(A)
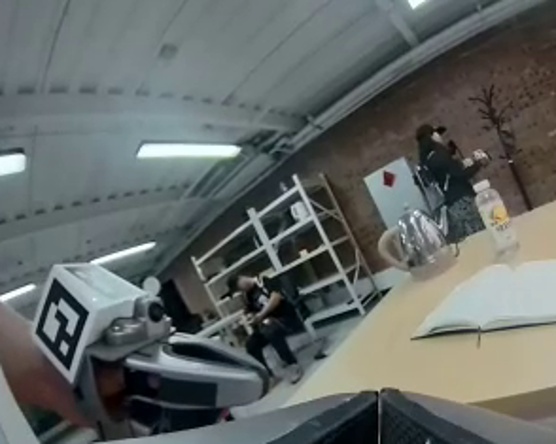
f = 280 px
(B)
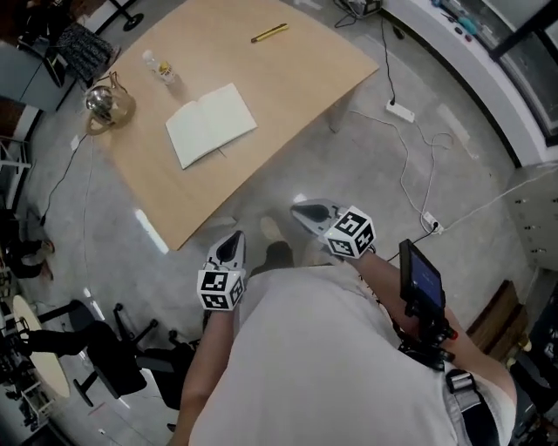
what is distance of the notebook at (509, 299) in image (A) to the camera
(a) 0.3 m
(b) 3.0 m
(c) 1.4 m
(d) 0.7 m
(a)
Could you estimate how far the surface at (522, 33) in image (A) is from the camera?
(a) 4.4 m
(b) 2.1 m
(b)
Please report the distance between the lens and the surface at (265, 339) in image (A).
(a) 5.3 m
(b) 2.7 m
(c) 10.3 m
(b)
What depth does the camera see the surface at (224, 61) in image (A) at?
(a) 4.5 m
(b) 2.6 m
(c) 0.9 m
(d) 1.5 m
(b)
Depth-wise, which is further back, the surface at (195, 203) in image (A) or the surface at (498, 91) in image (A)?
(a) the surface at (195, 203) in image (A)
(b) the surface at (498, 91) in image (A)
(a)
